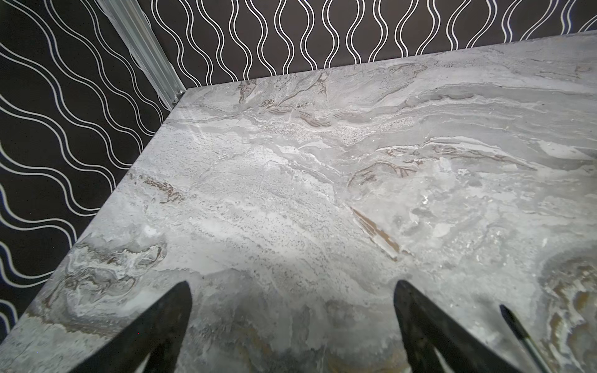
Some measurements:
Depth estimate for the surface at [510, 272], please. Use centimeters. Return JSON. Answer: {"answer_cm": 13.7}
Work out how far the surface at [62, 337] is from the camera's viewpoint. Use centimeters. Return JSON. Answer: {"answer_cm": 15.6}
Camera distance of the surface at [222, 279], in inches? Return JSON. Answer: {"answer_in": 6.5}
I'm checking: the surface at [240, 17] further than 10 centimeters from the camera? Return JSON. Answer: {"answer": true}
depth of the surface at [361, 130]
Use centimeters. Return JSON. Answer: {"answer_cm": 24.9}
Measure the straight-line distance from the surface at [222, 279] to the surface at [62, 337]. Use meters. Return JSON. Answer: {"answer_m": 0.124}
